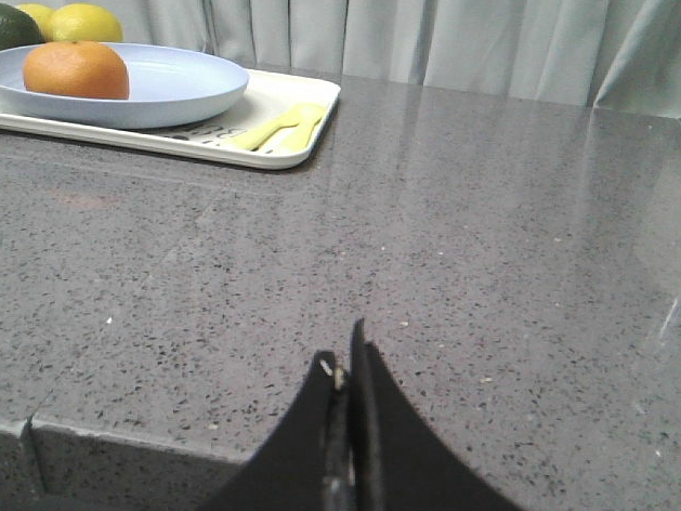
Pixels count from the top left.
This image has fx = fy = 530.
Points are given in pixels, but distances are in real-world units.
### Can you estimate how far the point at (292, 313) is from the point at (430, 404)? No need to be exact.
about 8 cm

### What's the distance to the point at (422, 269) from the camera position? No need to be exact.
about 30 cm

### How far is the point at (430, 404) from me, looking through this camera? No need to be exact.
about 21 cm

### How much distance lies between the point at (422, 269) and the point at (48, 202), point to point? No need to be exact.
about 22 cm

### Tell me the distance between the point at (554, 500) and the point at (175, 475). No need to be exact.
about 13 cm

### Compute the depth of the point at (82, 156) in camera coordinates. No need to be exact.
about 38 cm

